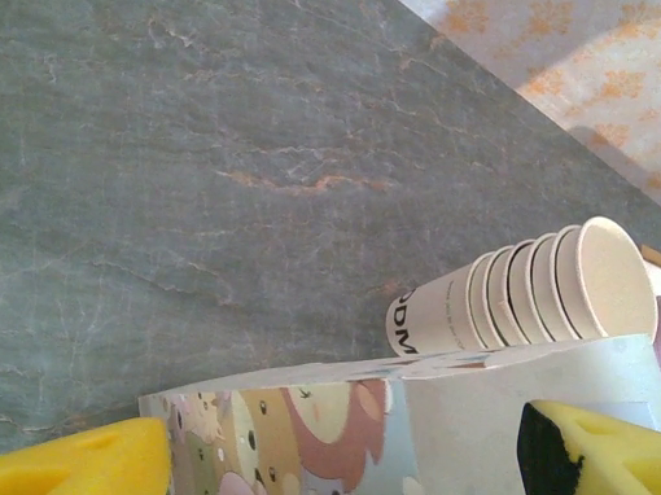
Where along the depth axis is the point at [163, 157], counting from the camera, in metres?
roughly 0.38 metres
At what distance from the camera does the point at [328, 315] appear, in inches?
roughly 17 inches
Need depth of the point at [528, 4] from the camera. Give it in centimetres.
roughly 56 centimetres
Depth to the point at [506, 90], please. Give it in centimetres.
roughly 66 centimetres
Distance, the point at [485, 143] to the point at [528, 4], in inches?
roughly 6 inches
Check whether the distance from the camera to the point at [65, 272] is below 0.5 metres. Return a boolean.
true
